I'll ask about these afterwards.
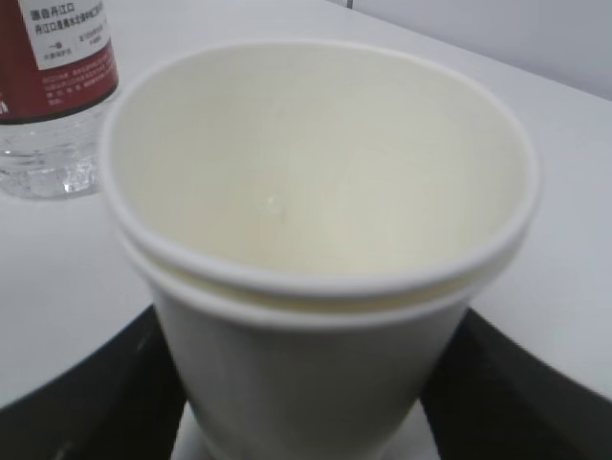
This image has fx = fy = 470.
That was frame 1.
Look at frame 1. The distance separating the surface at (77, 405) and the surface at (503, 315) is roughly 133 mm.
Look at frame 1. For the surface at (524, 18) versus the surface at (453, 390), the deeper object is the surface at (524, 18).
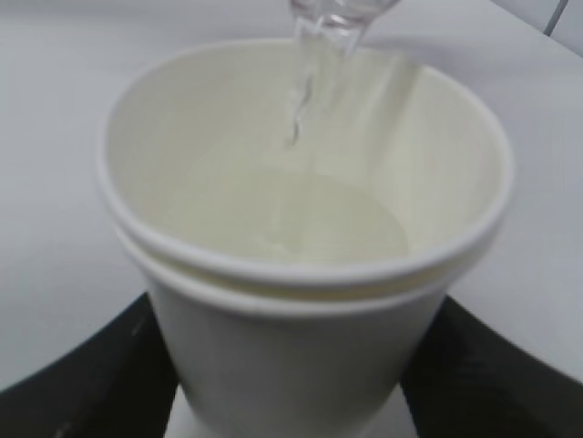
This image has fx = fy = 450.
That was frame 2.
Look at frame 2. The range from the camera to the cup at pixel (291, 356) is 69 mm.
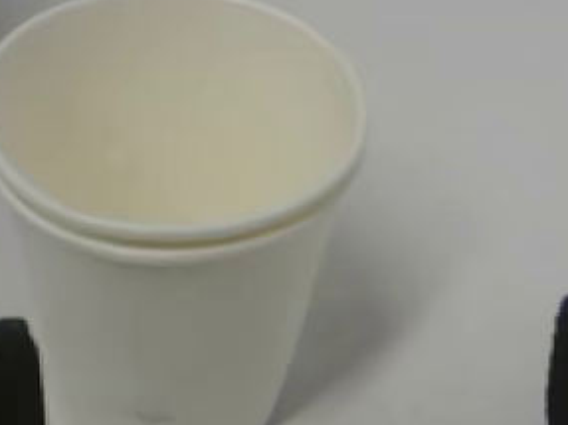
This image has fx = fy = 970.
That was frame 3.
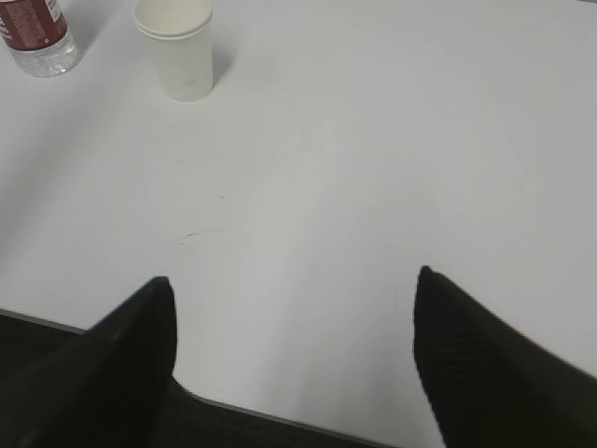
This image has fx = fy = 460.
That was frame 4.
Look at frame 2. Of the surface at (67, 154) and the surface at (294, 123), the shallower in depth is the surface at (294, 123).
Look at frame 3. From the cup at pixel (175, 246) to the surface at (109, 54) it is 60 mm.
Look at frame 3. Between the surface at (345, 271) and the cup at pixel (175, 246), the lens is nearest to the cup at pixel (175, 246).
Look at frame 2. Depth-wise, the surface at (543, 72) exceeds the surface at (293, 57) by 232 mm.
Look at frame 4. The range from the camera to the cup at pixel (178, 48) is 420 mm.
